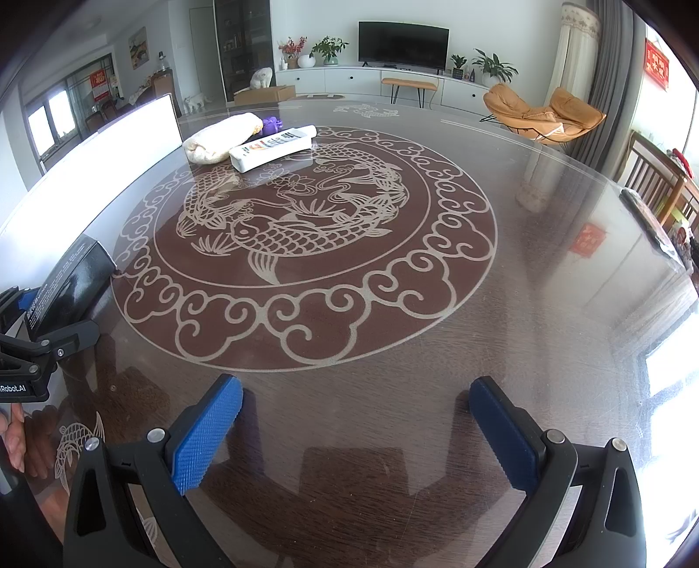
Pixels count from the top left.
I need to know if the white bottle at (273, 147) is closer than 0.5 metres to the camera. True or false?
True.
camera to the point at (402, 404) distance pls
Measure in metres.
0.109 metres.
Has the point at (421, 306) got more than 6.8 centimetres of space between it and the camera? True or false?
True.
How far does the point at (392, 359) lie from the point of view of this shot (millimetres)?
121 millimetres.
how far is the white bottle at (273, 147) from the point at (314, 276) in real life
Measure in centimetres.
16.9 centimetres.
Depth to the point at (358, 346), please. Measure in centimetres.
12.5 centimetres.
